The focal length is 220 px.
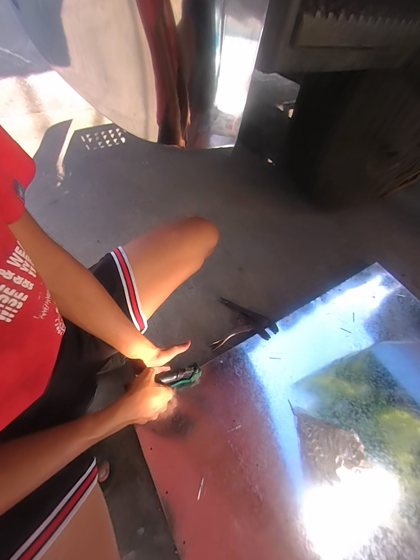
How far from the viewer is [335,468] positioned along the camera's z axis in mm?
507

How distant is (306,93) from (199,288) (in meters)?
0.865

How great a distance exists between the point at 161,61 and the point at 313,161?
1.099 meters

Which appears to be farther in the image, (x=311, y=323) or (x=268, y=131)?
(x=268, y=131)

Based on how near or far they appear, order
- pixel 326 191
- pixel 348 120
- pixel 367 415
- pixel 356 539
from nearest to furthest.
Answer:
pixel 356 539 < pixel 367 415 < pixel 348 120 < pixel 326 191

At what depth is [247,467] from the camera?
0.522 meters

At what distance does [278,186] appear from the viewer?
1342mm

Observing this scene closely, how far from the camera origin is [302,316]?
739mm

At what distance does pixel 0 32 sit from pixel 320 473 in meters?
2.638

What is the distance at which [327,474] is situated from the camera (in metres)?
0.514

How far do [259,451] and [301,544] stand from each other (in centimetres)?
16.7

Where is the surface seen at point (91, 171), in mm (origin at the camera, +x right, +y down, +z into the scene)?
(-566, -519, 1059)

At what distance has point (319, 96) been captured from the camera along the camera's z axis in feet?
2.671

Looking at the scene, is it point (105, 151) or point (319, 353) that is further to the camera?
point (105, 151)

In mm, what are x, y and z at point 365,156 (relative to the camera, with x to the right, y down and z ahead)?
(702, -556, 999)

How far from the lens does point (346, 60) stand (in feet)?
1.164

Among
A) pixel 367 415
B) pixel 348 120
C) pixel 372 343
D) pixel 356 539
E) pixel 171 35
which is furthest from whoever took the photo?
pixel 348 120

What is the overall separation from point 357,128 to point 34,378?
1.238 meters

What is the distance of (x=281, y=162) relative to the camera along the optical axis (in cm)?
123.5

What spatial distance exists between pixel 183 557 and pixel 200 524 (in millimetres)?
54

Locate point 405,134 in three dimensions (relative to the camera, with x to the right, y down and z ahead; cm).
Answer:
(71.1, -53.0, 80.9)

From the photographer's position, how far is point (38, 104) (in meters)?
1.250

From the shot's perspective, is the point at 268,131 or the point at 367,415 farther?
the point at 268,131
